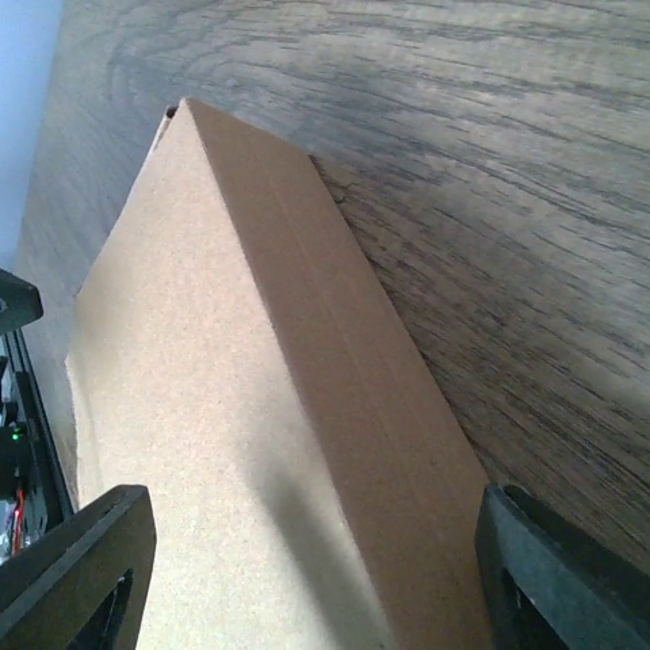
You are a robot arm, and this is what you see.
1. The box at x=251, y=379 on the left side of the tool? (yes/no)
Yes
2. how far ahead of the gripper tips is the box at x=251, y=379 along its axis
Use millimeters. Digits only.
20
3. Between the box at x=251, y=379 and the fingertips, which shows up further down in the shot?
The fingertips
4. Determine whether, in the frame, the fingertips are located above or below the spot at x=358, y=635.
Above
